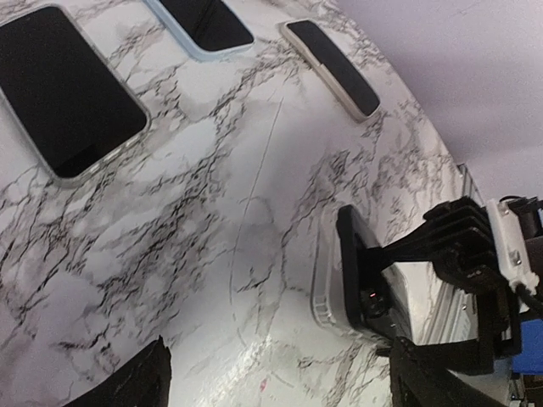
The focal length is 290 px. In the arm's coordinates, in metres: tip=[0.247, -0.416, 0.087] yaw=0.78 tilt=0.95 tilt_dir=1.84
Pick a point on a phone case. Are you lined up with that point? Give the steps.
Phone case: at (66, 182)
Spot straight below the gripper: (205, 339)
Gap right in the image ≈ -0.092 m
Gap up in the image ≈ 0.079 m
Image right, in the arm's axes = (cos(yaw), sin(yaw)) = (cos(0.78), sin(0.78)) = (0.711, 0.703)
Image up, in the arm's axes = (-sin(yaw), cos(yaw)) = (-0.703, 0.711)
Move = gap right · image right + gap up · image up = -0.092 · (0.711, 0.703) + 0.079 · (-0.703, 0.711) = (-0.121, -0.009) m
Target = tip + move = (0.247, -0.416) + (-0.121, -0.009) = (0.126, -0.425) m
Distance to move = √((-0.121)² + (-0.009)²) = 0.121 m
Lined up (within 0.02 m)? 0.121 ≥ 0.02, so no
